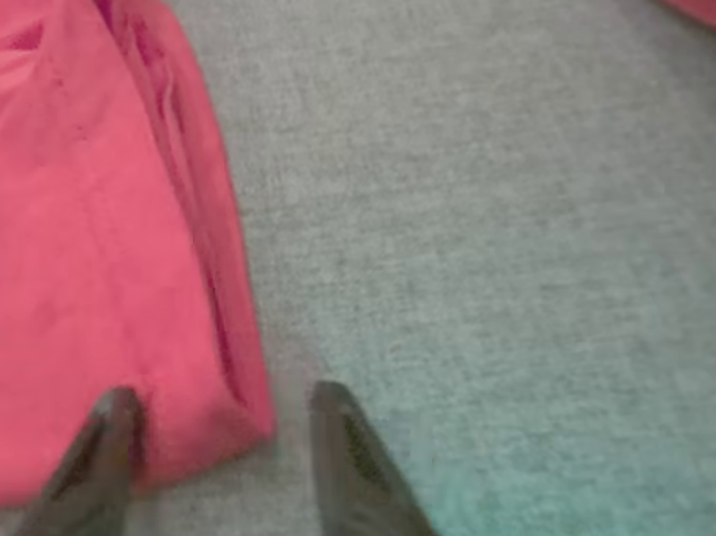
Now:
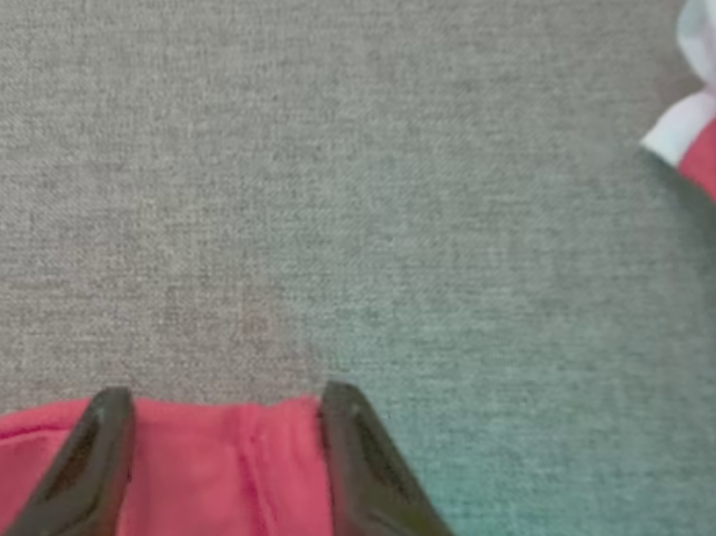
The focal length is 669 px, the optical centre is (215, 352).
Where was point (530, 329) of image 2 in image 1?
[481, 43]
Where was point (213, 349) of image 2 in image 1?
[217, 89]
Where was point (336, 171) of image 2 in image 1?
out of view
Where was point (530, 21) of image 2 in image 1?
out of view
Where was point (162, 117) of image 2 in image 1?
out of view
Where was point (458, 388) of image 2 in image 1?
[428, 83]
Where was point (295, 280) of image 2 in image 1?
[281, 43]
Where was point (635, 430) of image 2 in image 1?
[586, 88]
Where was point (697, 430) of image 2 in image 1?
[639, 82]
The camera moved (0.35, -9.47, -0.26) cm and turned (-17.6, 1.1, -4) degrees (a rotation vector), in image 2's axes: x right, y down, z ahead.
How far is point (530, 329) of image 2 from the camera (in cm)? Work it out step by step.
In image 1: (481, 43)
Lens distortion: small
With the camera's turn undone = (481, 43) rotated by (17.6, -1.1, 4) degrees = (556, -228)
Shift in y = -228 - 329 = -557 px
Pixels from centre = -228 - 352 = -580 px
Depth = (focal length × move down - pixels from centre × move ahead) / shift = (669 × (-9.47) - (-580) × (-0.26)) / (-557) = (-6335.43 - 150.8) / (-557) = -6486.23 / (-557) = 11.6 cm
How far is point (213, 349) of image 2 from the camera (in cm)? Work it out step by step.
In image 1: (217, 89)
Lens distortion: small
With the camera's turn undone = (217, 89) rotated by (17.6, -1.1, 4) degrees = (233, -190)
Shift in y = -190 - 349 = -539 px
Pixels from centre = -190 - 352 = -542 px
Depth = (focal length × move down - pixels from centre × move ahead) / shift = (669 × (-9.47) - (-542) × (-0.26)) / (-539) = (-6335.43 - 140.92) / (-539) = -6476.35 / (-539) = 12.0 cm
